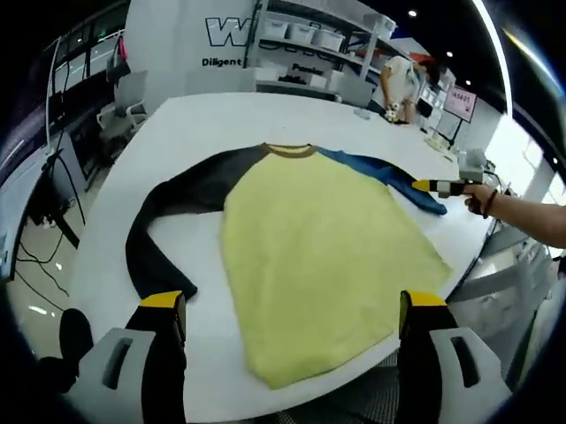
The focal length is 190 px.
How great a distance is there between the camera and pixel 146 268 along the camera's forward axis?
0.17 m

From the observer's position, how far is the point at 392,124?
1068 mm

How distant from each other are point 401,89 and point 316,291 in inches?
80.75

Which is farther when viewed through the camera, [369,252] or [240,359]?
[369,252]

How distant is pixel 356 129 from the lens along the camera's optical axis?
0.71 meters

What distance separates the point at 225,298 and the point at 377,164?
0.46 m

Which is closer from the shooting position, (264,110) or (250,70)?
(264,110)

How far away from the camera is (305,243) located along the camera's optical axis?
0.818 ft

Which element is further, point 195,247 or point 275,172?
point 275,172

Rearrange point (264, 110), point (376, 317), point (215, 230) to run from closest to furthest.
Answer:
point (376, 317) < point (215, 230) < point (264, 110)

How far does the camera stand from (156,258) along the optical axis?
183mm

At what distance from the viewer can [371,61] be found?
195.4 cm

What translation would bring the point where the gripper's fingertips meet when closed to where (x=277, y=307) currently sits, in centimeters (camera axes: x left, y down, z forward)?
(0.8, 5.2, 5.7)

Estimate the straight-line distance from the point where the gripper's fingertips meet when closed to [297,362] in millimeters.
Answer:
99

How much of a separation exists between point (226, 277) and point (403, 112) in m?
2.29

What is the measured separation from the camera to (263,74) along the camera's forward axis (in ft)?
5.47

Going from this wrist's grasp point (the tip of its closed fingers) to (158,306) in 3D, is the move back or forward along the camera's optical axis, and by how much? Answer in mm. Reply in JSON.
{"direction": "back", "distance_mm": 52}

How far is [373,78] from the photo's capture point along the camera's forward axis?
2372mm

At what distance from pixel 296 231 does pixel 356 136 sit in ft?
1.78

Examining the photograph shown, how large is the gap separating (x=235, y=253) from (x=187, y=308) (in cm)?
9.2

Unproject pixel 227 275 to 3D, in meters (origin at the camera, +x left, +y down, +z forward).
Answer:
(0.069, 0.073, 0.201)

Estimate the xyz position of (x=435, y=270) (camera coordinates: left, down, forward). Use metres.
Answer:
(-0.267, 0.106, 0.247)

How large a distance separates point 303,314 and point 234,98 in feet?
3.01

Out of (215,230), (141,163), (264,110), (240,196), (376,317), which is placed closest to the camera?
(376,317)

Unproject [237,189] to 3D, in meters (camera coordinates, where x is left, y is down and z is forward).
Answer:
(0.081, -0.037, 0.298)

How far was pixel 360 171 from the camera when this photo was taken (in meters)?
0.42

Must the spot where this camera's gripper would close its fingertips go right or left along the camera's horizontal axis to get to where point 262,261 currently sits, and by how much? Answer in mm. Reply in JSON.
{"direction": "left", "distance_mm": 27}
